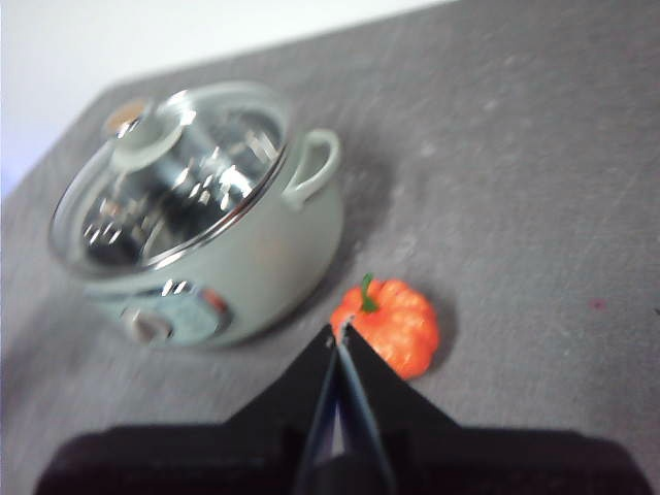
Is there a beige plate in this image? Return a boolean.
false
Point to the pumpkin. Answer n/a if you can't see it.
394,325
